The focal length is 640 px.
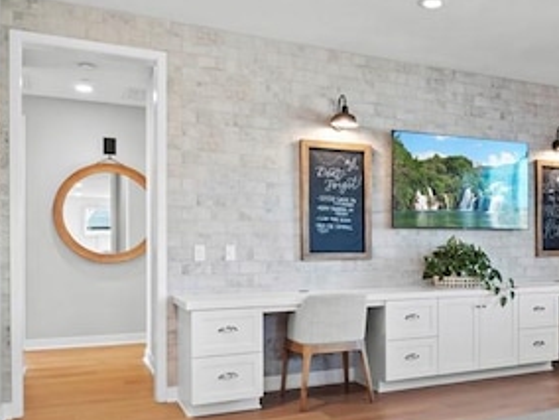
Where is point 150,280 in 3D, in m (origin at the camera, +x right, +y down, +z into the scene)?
(-0.95, 0.57, 5.23)

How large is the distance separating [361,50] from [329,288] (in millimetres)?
1907

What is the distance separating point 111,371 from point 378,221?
8.72 feet

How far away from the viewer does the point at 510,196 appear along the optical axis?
5.59m

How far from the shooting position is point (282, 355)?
4.79 meters

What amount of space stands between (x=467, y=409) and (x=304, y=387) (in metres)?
1.10

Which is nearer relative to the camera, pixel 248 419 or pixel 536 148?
pixel 248 419

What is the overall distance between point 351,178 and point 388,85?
0.88m

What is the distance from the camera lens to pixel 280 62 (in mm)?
5032

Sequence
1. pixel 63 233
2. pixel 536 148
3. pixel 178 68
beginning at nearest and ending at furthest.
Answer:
pixel 178 68
pixel 536 148
pixel 63 233

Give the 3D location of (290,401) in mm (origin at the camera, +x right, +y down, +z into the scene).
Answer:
(87, 1344, 4458)

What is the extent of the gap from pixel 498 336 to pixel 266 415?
6.41ft

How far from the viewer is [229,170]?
15.8 feet

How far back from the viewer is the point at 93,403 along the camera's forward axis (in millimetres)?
4672

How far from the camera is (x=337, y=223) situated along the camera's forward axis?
506 cm

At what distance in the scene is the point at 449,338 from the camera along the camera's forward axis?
4640mm

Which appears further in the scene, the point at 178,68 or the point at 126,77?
the point at 126,77

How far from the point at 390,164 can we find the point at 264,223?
1.17 metres

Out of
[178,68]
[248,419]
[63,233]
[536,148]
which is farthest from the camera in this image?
[63,233]

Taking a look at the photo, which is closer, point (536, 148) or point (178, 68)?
point (178, 68)

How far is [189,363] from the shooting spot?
416cm

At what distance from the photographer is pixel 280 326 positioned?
4872 millimetres

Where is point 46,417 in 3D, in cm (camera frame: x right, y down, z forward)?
(-143, 132, 435)
